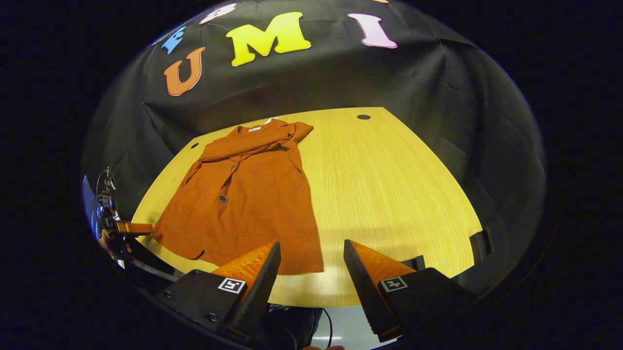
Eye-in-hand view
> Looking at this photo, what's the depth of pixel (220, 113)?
I'd estimate 66.2 cm.
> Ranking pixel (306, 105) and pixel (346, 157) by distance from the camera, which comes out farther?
My answer is pixel (306, 105).
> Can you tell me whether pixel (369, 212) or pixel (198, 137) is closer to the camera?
It looks like pixel (369, 212) is nearer.
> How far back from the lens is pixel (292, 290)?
17.2 cm or so.
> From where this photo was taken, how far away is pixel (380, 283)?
I'd estimate 6.5 cm.
